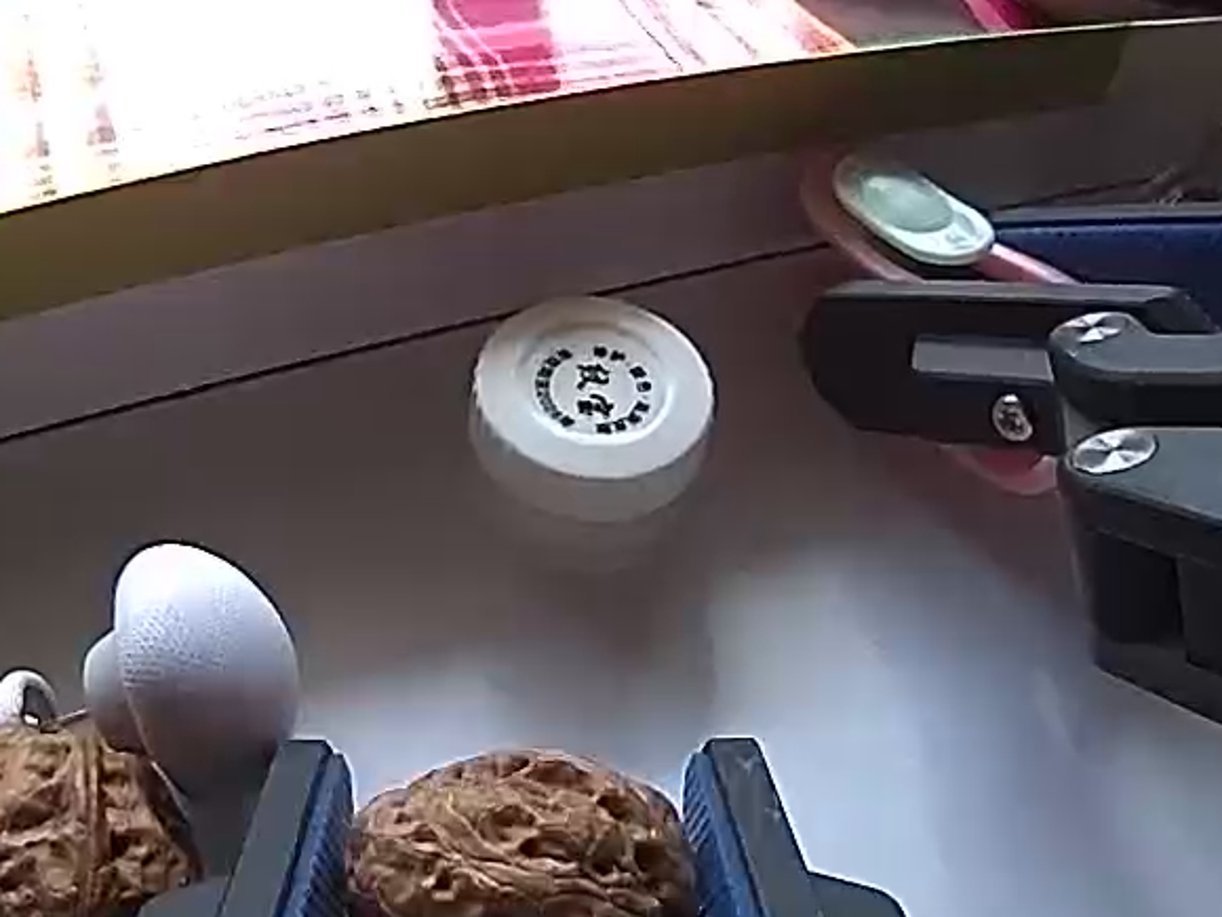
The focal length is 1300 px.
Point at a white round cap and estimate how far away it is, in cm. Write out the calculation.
Pixel: (588, 420)
Edge pixels: (472, 396), (708, 425)
Size in pixels = sqrt((708 - 472)^2 + (425 - 396)^2) = 238 px
Real size: about 2.6 cm
Depth = focal length * real size / size in pixels = 1300 * 2.6 / 238 = 14.2 cm
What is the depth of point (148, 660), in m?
0.11
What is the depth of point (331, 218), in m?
0.15
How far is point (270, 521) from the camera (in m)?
0.15
